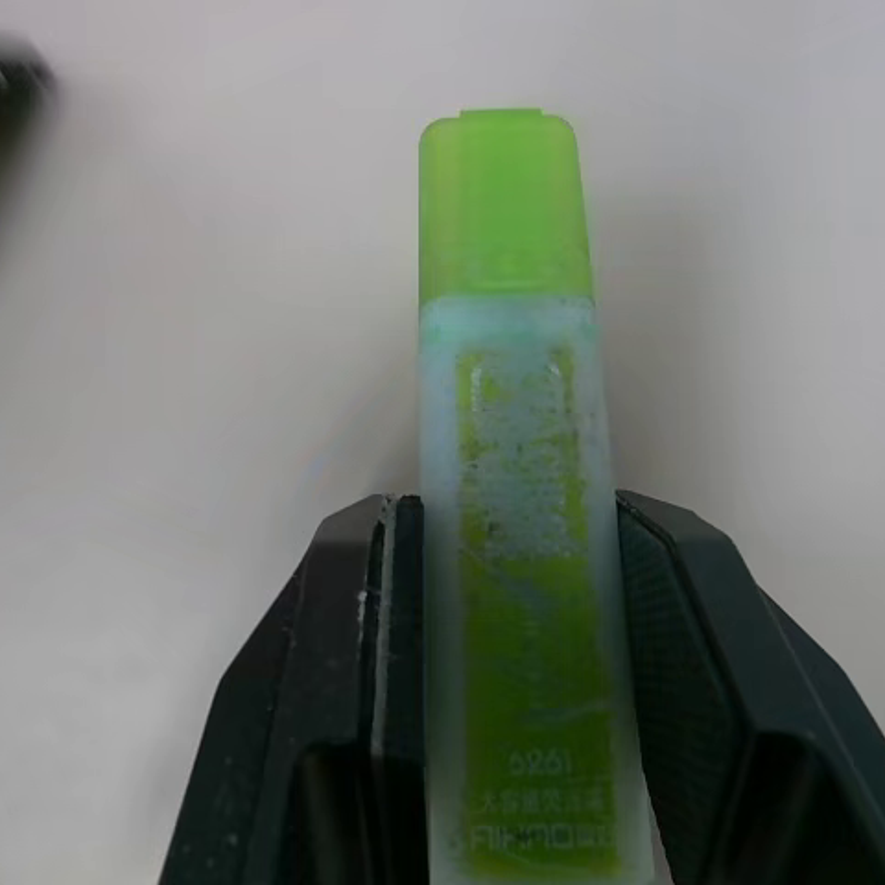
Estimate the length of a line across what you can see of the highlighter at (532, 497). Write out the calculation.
True size ≈ 2.2 cm
Endpoints: (425, 503), (615, 494)
Size in pixels = √((615 − 425)² + (503 − 494)²) = 190 px
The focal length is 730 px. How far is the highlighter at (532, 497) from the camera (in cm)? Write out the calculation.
Distance from the camera = focal length × true size / size in pixels = 730 × 2.2 / 190 = 8.5 cm
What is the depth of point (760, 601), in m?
0.07
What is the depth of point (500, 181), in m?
0.10
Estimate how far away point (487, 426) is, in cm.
8.6
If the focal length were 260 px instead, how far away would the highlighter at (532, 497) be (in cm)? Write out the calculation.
Distance from the camera = focal length × true size / size in pixels = 260 × 2.2 / 190 = 3.0 cm
